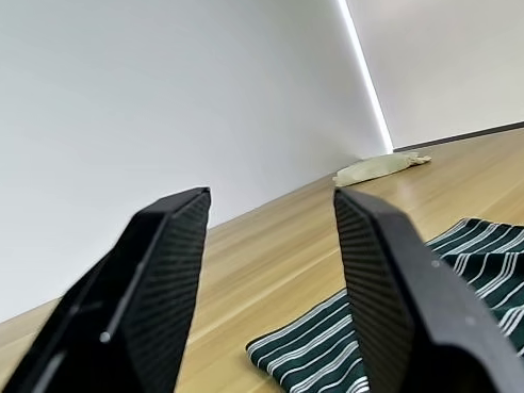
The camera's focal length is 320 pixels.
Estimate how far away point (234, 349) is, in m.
0.280
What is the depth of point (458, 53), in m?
0.857
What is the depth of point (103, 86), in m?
0.640
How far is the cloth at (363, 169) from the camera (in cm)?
74.5
